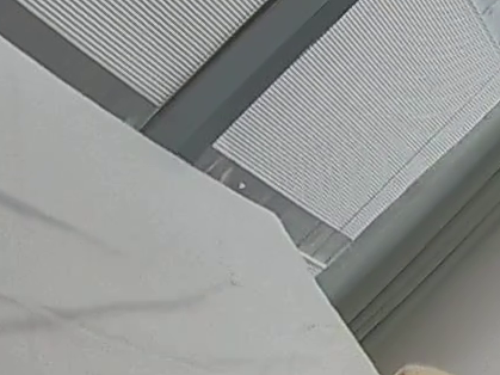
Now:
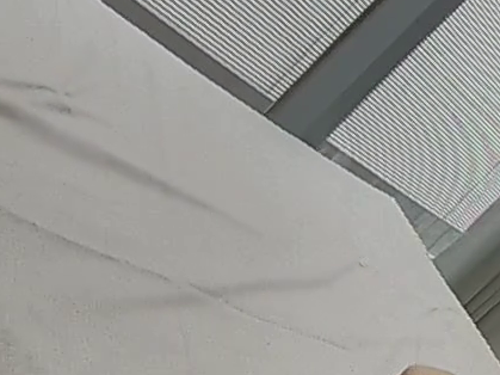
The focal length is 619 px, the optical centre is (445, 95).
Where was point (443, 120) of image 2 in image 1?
[324, 133]
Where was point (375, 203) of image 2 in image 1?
[252, 218]
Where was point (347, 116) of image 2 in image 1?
[234, 122]
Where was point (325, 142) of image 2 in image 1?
[208, 151]
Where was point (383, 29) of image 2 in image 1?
[261, 42]
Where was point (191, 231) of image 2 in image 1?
[48, 252]
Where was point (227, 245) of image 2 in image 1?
[86, 266]
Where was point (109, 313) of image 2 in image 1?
out of view
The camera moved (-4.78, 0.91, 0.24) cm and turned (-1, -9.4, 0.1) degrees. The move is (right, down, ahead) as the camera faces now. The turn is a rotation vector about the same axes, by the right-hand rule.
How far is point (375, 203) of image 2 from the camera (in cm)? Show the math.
In image 1: (252, 218)
Lens distortion: too large to triangulate
Depth by eye: about 153.2 cm
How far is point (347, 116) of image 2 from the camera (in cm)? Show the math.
In image 1: (234, 122)
Lens distortion: too large to triangulate
Depth by eye: about 154.1 cm
